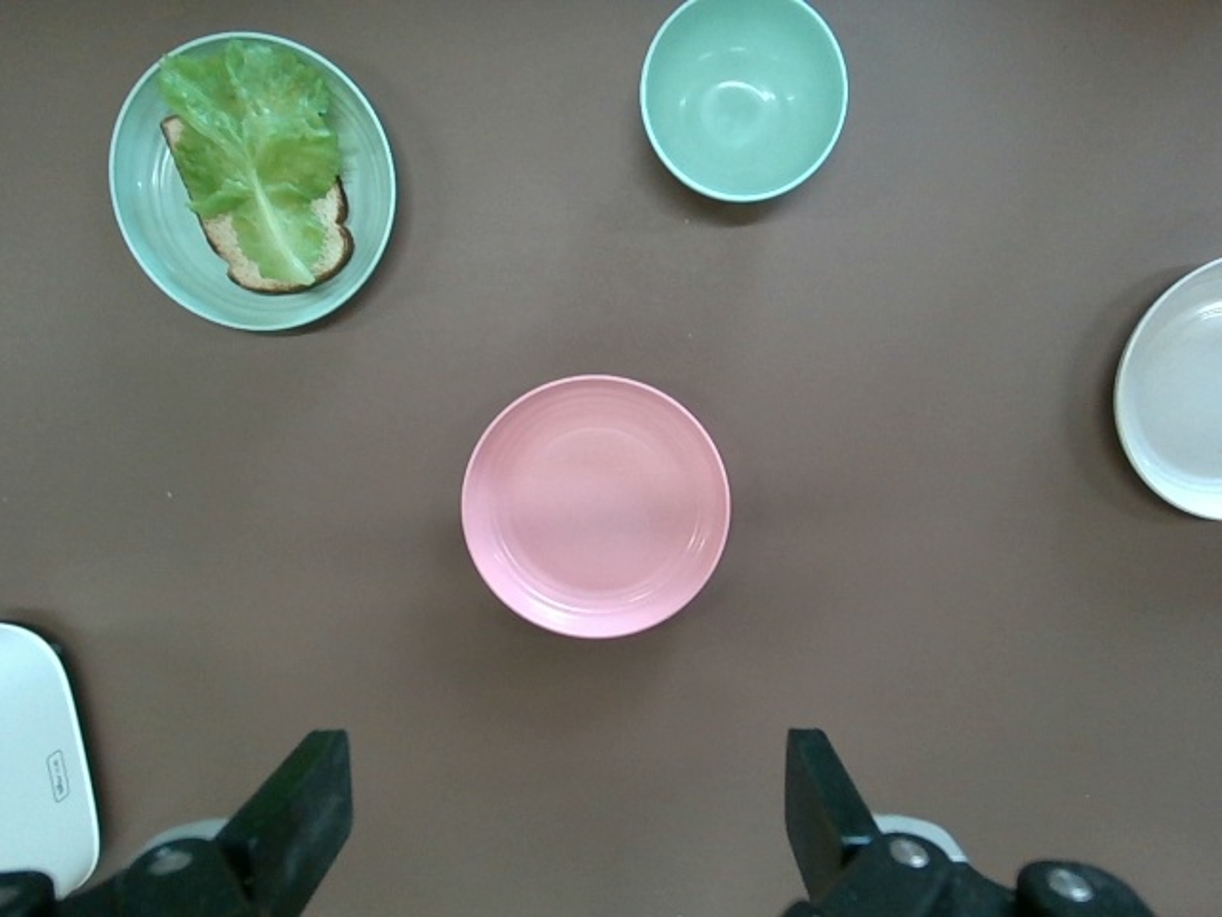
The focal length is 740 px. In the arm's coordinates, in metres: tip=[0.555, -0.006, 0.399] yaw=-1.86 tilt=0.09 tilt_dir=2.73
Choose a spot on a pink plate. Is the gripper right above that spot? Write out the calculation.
Pink plate: pixel (596, 488)
Where the gripper would land: (609, 456)
Offset right in the picture ~ -0.010 m
Offset up in the picture ~ -0.025 m
Picture right, in the arm's axes = (cos(yaw), sin(yaw)) = (cos(-1.86), sin(-1.86)) = (-0.285, -0.958)
Picture up, in the arm's axes = (-sin(yaw), cos(yaw)) = (0.958, -0.285)
Move = offset right * picture right + offset up * picture up = -0.010 * (-0.285, -0.958) + (-0.025) * (0.958, -0.285) = (-0.021, 0.017) m
New position = tip + move = (0.555, -0.006) + (-0.021, 0.017) = (0.534, 0.011) m
Distance to move = sqrt((-0.021)**2 + 0.017**2) = 0.027 m
Lined up (within 0.02 m)? 0.027 >= 0.02, so no
